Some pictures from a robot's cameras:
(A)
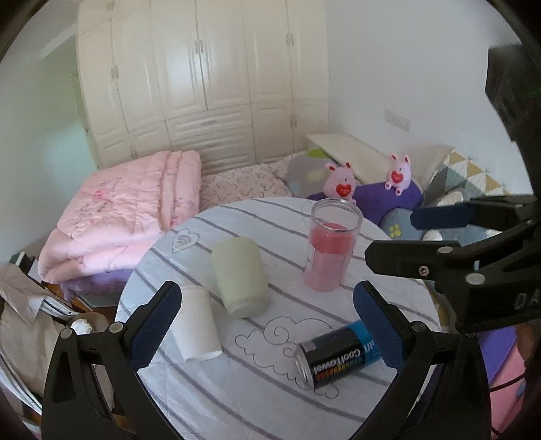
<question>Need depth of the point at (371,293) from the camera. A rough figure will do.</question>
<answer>0.09 m</answer>
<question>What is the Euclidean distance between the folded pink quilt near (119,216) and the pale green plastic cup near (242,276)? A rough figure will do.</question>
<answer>0.81 m</answer>
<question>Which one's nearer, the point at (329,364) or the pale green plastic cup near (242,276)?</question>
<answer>the point at (329,364)</answer>
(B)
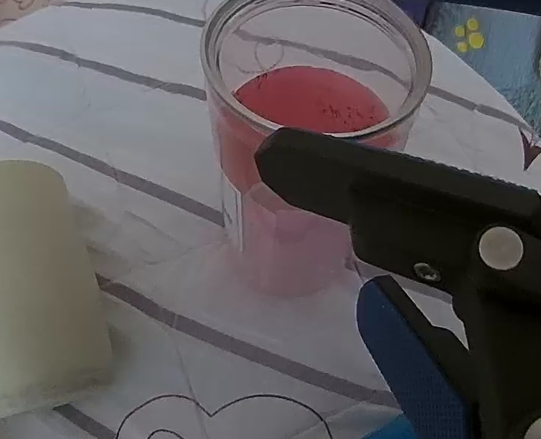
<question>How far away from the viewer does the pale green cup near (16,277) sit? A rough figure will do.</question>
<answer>0.16 m</answer>
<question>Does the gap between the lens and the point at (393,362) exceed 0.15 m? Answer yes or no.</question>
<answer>no</answer>
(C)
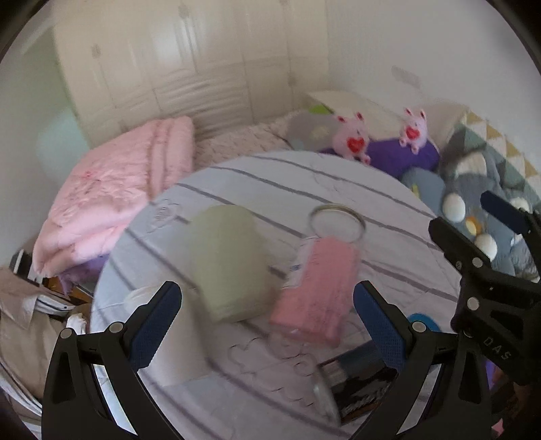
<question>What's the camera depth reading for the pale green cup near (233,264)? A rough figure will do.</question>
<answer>0.18 m</answer>
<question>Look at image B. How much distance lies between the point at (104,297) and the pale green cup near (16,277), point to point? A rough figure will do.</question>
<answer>0.06 m</answer>
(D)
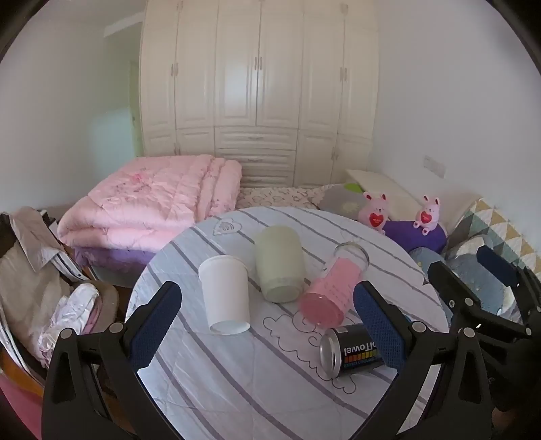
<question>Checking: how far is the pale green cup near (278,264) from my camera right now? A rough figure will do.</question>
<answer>0.28 m</answer>
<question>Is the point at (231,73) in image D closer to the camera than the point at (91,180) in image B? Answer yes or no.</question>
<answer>no</answer>
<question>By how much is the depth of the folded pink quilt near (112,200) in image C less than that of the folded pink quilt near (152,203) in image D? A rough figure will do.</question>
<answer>0.20 m</answer>
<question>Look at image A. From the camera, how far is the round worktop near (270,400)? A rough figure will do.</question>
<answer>0.19 m</answer>
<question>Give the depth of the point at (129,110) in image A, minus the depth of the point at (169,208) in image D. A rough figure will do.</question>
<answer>0.53 m</answer>
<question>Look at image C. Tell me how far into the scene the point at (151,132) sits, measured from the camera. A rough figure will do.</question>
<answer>1.04 m</answer>
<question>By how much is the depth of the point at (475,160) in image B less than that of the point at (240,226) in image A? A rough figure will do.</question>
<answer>0.18 m</answer>
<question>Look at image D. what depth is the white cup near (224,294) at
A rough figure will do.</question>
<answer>0.24 m</answer>
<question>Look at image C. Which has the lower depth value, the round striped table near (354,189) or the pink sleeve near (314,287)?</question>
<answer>the pink sleeve</answer>
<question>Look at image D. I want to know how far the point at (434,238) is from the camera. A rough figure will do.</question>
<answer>0.69 m</answer>
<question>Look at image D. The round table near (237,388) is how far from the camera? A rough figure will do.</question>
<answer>0.18 m</answer>
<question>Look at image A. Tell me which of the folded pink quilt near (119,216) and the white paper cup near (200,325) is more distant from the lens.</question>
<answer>the folded pink quilt</answer>
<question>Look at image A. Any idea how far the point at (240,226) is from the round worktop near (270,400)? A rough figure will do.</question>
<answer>0.33 m</answer>
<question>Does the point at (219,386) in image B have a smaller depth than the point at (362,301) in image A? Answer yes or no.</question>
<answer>no</answer>
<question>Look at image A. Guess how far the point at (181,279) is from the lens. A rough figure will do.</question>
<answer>0.34 m</answer>
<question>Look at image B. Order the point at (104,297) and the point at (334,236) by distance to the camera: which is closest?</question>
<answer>the point at (334,236)</answer>
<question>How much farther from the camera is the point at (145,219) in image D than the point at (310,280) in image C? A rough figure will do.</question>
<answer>0.62 m</answer>
